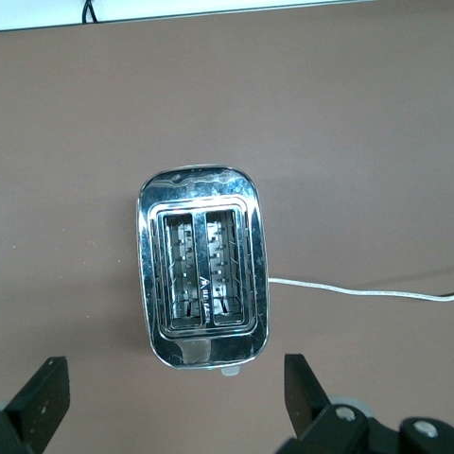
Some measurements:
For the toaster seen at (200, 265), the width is 0.155 metres.
